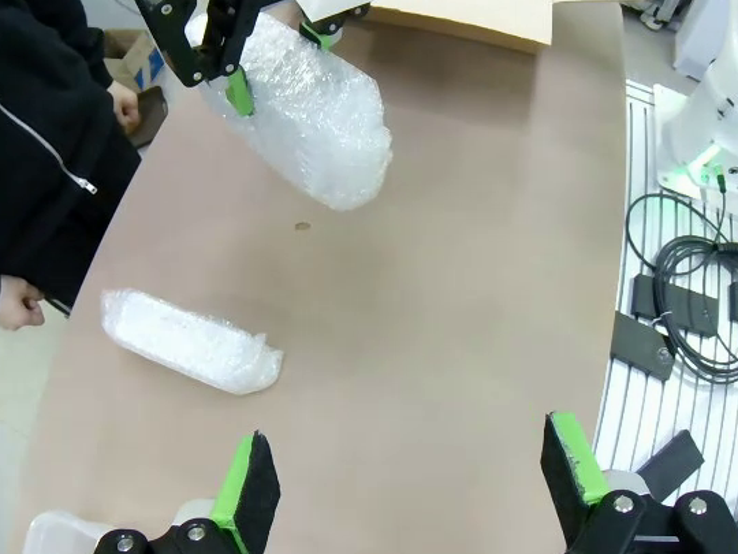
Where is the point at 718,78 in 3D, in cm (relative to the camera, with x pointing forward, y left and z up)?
(56.4, -51.7, 30.2)

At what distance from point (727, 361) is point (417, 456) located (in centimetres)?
49.9

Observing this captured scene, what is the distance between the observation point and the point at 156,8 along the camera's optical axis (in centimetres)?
18.5

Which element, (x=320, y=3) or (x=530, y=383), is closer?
(x=320, y=3)

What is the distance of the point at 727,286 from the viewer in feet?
2.11

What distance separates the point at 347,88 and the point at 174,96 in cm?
181.6

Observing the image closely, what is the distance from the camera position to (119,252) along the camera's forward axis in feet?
1.78

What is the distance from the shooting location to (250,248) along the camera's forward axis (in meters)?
0.54

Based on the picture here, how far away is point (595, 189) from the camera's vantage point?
547mm

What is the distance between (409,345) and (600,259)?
239mm

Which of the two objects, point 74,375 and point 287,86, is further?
point 74,375

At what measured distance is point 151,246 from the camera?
0.54m

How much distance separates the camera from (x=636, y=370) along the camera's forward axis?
0.61 meters

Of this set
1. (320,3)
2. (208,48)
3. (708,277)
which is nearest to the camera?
(320,3)

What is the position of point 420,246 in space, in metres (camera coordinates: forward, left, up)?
(0.528, -0.055, 0.032)

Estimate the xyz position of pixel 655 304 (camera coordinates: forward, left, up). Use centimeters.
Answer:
(62.8, -41.0, -3.6)

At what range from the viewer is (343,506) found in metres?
0.44

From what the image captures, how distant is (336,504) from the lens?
439mm

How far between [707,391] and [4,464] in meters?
1.87

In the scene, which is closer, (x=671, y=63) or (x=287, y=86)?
(x=287, y=86)

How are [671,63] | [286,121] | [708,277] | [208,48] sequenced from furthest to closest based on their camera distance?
[671,63], [708,277], [286,121], [208,48]

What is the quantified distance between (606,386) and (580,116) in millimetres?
362

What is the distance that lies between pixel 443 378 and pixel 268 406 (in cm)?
17.6
